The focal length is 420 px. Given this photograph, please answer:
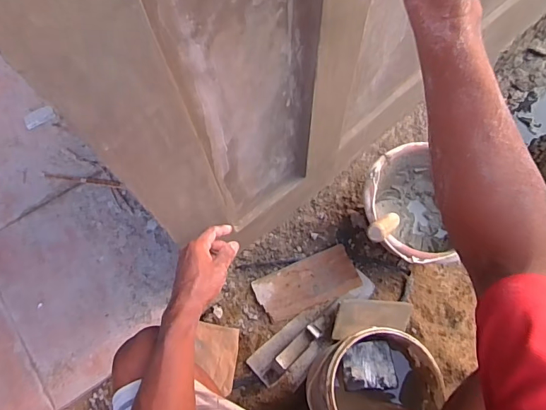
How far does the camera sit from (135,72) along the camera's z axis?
323 mm

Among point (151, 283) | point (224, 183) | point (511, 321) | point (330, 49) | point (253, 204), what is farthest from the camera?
point (151, 283)

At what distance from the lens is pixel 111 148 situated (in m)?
0.37

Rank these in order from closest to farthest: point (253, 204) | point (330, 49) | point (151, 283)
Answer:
point (330, 49) → point (253, 204) → point (151, 283)

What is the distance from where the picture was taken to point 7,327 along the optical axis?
0.82m

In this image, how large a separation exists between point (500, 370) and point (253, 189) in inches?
18.47

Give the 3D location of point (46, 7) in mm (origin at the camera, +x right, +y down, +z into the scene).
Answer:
(-130, -113, 240)

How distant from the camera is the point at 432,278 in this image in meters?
0.88

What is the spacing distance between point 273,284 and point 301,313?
0.08 m

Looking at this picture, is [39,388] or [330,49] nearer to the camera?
[330,49]

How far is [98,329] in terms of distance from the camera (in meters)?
0.82

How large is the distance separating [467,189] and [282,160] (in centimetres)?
39.1

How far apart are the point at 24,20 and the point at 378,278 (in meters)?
0.78

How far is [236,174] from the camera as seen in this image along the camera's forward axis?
2.026 feet

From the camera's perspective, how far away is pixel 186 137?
43.3 cm

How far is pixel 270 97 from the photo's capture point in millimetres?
524

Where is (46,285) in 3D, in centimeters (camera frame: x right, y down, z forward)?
(-45.8, 16.3, 84.8)

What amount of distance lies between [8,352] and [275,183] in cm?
60.7

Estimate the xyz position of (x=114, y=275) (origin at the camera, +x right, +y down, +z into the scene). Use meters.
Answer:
(-0.323, 0.143, 0.852)

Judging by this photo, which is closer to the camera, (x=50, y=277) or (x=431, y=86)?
(x=431, y=86)

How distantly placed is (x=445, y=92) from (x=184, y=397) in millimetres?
425

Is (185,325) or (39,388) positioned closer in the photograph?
(185,325)

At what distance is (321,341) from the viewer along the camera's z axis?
806 mm
